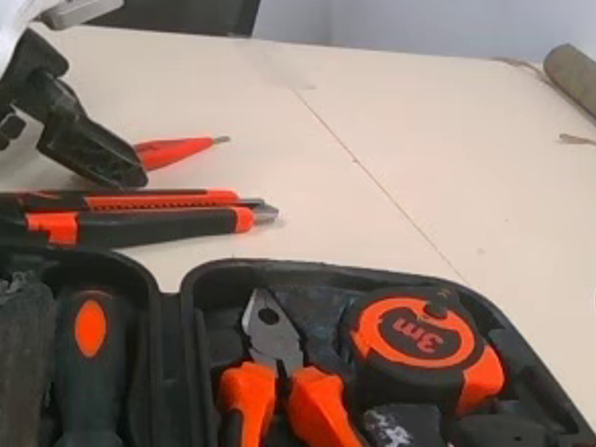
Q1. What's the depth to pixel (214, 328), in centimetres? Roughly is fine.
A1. 32 centimetres

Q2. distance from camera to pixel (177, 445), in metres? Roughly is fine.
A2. 0.25 metres

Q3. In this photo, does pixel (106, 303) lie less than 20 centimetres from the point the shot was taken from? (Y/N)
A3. N

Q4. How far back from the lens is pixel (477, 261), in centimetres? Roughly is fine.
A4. 46 centimetres

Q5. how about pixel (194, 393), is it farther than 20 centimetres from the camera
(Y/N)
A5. Y

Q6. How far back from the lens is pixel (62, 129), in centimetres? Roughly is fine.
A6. 40 centimetres

